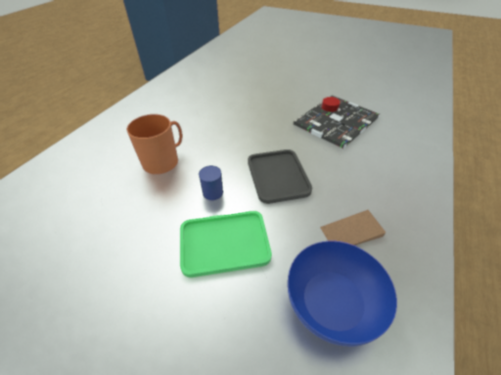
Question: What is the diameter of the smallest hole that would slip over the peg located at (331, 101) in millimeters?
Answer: 52mm.

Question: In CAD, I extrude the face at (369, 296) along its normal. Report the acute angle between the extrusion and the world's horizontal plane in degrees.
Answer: 53 degrees.

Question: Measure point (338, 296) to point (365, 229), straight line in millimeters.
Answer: 152mm.

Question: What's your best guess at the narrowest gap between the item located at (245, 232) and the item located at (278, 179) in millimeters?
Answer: 35mm.

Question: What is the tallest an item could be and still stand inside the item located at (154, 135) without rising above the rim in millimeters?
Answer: 107mm.

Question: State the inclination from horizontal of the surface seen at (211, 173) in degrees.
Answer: 0 degrees.

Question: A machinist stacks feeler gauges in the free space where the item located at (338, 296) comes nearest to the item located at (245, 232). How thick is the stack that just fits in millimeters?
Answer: 51mm.

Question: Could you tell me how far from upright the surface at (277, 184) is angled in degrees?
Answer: 90 degrees.

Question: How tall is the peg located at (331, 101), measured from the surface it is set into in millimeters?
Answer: 22mm.

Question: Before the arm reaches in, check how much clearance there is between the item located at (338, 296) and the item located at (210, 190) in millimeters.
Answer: 228mm.

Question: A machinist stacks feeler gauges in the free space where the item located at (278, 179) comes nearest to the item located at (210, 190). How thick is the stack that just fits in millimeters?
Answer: 71mm.

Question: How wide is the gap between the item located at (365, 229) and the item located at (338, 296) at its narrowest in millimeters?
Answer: 31mm.

